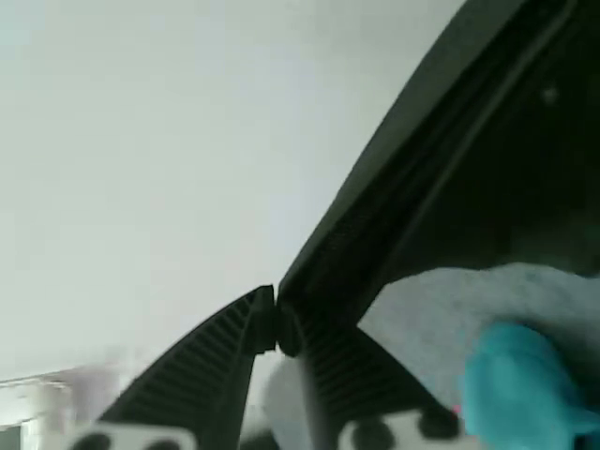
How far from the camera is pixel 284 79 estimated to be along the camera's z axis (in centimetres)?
34.1

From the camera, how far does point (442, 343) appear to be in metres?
0.356

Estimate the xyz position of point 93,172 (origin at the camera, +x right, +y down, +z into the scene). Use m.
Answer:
(-0.154, -0.041, 0.319)

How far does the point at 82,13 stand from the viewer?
26.7 cm

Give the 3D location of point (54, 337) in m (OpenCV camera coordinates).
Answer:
(-0.219, 0.100, 0.382)

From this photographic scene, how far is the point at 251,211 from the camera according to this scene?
0.401 metres

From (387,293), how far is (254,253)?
13.9 centimetres

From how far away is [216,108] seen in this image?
1.090 feet

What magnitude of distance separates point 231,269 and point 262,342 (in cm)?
31.6

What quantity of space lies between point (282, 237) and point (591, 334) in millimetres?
269

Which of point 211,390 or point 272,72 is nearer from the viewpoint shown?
point 211,390

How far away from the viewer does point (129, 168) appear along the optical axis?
33.0cm

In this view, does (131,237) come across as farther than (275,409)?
No

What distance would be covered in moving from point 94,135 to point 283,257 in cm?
22.0

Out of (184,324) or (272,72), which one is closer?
(272,72)

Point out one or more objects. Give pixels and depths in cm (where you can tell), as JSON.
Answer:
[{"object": "teal shirt", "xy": [520, 383], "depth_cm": 23.9}, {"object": "dark olive shirt", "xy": [450, 188]}]

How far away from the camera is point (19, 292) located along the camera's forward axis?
34.5 centimetres

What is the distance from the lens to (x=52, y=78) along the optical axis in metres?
0.276
